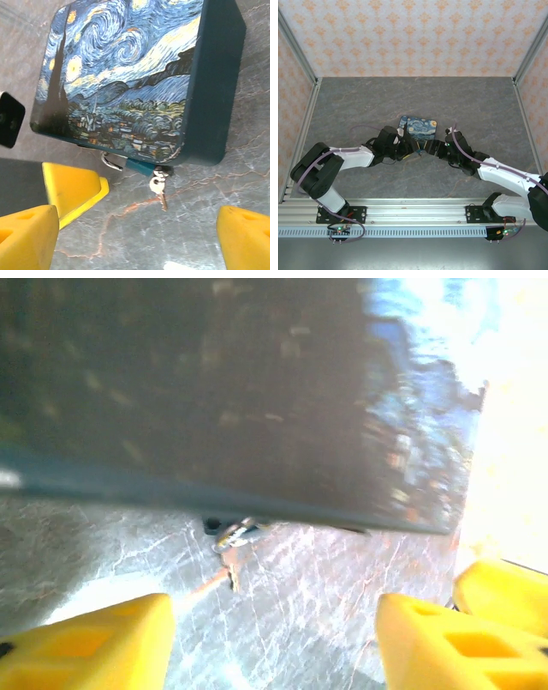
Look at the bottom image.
How far is the spot at (198, 530) from me, looking through this camera in metres? Digits only.
Answer:
0.129
how far away is the padlock seen at (212, 526) from the camera in this shot
Measure in metres. Digits only.
Answer:
0.133
Depth ordering question: the spot at (499, 571) in front of the spot at (117, 653) relative to the camera? Answer yes or no.
Answer:
no
